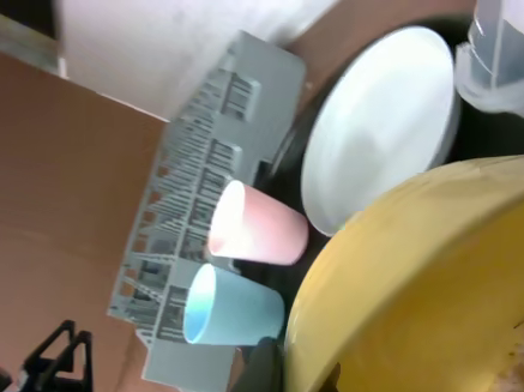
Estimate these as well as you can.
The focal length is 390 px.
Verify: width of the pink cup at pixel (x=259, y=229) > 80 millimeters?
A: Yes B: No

B

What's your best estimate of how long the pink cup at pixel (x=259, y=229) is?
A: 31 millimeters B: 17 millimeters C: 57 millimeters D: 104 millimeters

D

